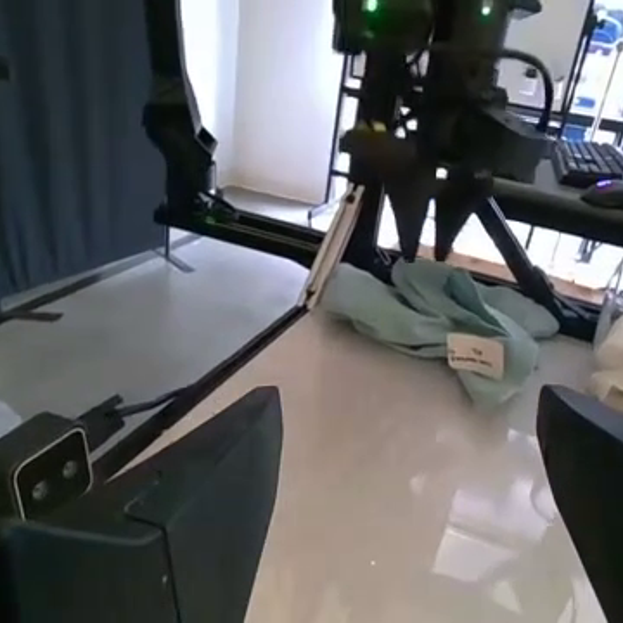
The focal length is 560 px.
- Which direction, right or left, takes the gripper closer to the paper tag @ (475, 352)?
- Right.
- Is it true that advancing the gripper 60 cm would make its fingertips undershoot the paper tag? Reply YES or NO.
- NO.
